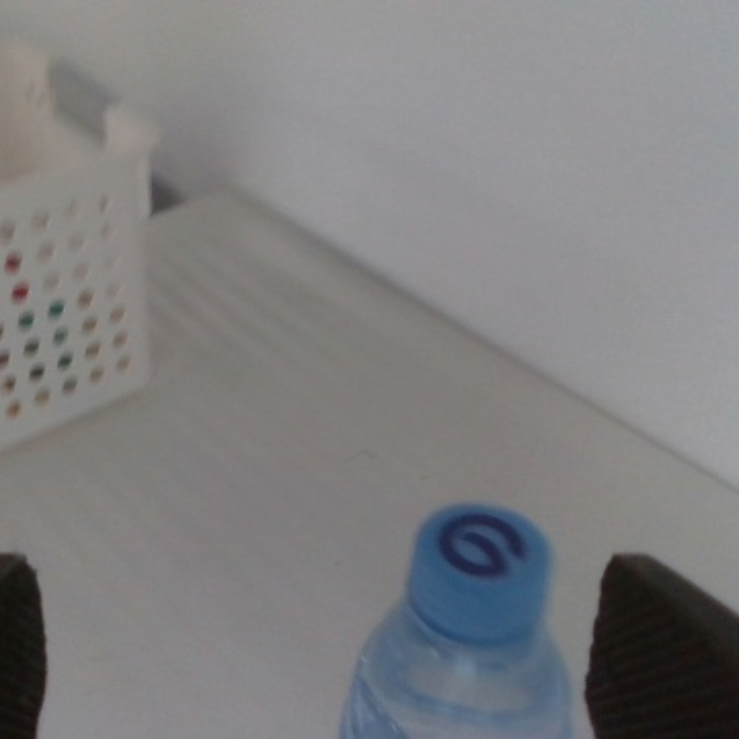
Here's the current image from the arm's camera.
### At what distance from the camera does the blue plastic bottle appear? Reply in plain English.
Seen from the camera, the blue plastic bottle lies at a depth of 0.203 metres.

